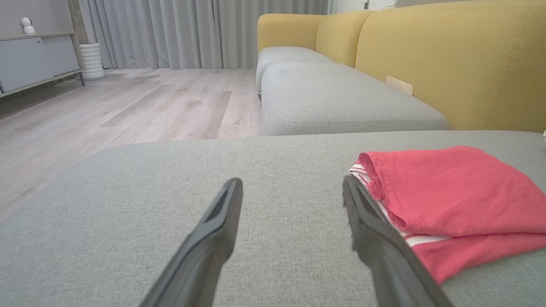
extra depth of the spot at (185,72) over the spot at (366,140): 9.6 feet.
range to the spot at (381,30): 4.3 feet.
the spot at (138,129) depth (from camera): 5.2 feet.
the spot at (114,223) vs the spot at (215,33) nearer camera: The spot at (114,223).
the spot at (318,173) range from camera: 1.2 feet.
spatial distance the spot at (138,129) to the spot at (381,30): 4.8 feet.
